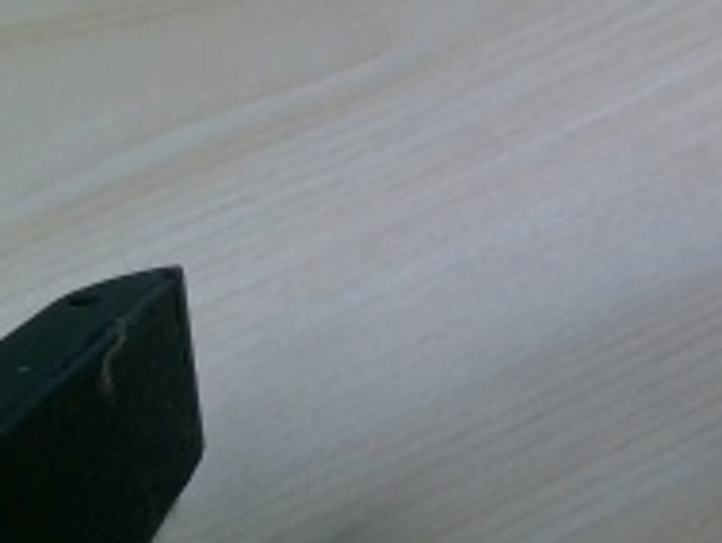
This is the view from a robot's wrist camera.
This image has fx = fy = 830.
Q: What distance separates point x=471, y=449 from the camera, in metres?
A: approximately 0.117 metres
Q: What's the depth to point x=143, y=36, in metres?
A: approximately 0.166 metres
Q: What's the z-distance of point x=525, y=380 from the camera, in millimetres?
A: approximately 120 millimetres
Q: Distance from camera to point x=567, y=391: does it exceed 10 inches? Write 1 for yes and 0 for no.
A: 0
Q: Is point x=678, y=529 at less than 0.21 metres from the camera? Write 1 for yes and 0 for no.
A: 1
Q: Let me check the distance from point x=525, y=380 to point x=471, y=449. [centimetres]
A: approximately 1.3 centimetres
